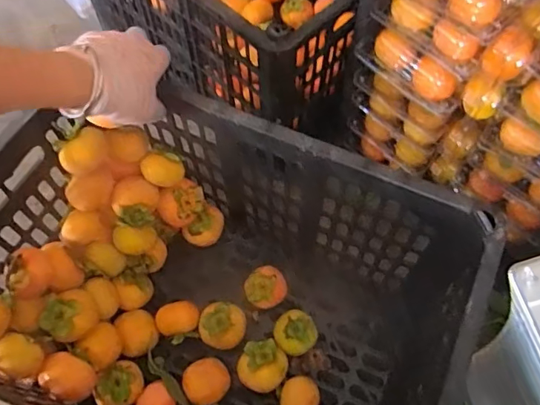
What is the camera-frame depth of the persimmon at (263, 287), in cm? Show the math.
Edges: (243, 287), (288, 287)
Real span across the line of sight ≈ 6.3 cm
Span in pixels = 288 - 243 = 45 px
Focal length ≈ 490 px
Distance from the camera = focal length · real span / span in pixels = 490 · 6.3 / 45 = 68.6 cm
